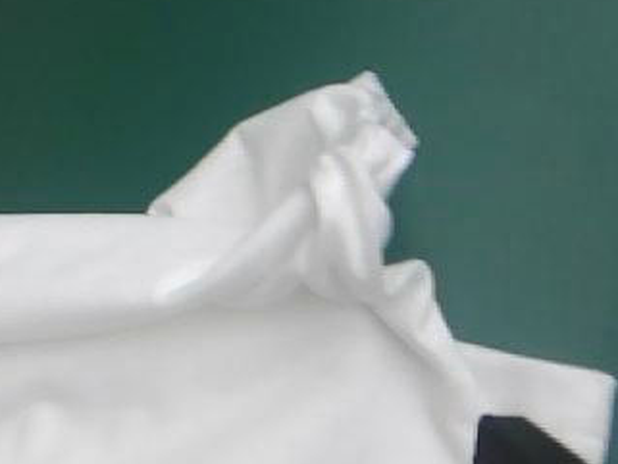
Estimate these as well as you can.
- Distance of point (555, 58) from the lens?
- 276 millimetres
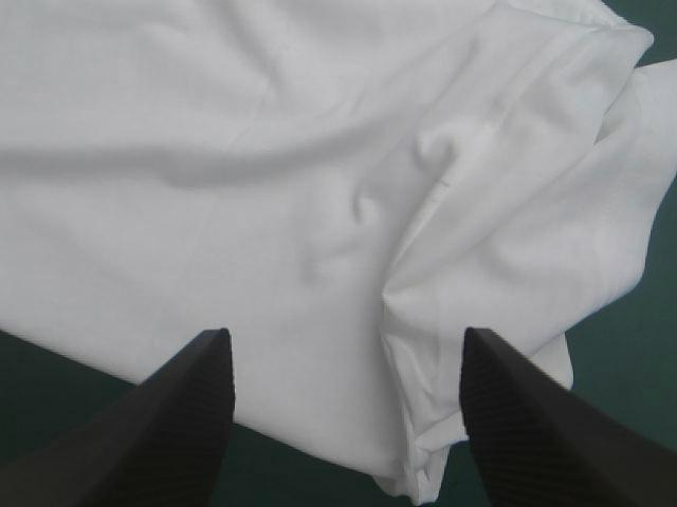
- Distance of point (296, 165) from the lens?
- 249 millimetres
